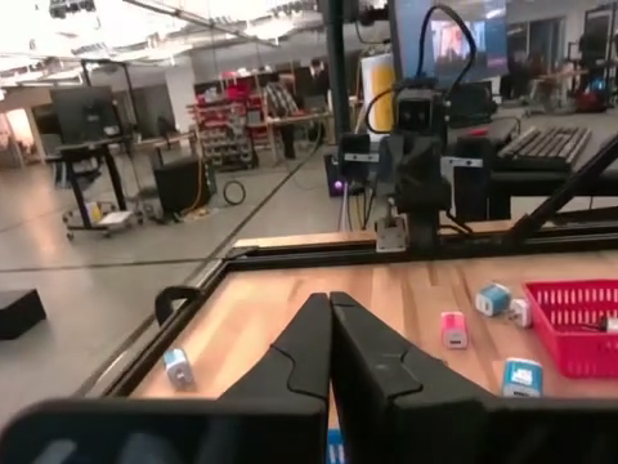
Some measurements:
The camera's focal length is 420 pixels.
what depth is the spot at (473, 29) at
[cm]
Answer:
Depth: 123.5 centimeters.
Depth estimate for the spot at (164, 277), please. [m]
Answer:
The depth is 2.912 meters.
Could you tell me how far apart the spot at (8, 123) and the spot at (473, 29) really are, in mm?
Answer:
About 5356 millimeters apart.
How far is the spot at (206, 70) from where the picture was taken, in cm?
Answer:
480.9 centimeters from the camera.
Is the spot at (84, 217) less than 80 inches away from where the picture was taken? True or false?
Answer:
false
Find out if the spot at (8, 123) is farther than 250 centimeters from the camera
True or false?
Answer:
true
